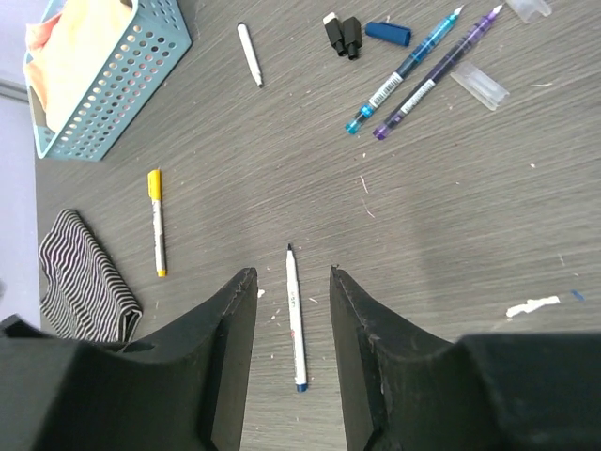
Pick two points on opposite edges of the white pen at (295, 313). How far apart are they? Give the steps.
Actual size: about 13.5 cm
Edges: (289, 244), (302, 391)
Size in pixels = sqrt((302 - 289)^2 + (391 - 244)^2) = 148 px
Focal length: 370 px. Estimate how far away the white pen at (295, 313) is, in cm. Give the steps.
Depth = focal length * actual size / size in pixels = 370 * 13.5 / 148 = 33.8 cm
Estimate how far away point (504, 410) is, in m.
0.030
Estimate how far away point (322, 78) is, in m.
0.344
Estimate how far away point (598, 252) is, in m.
0.218
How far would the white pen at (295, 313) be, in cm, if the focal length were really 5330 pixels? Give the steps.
Depth = focal length * actual size / size in pixels = 5330 * 13.5 / 148 = 486.2 cm
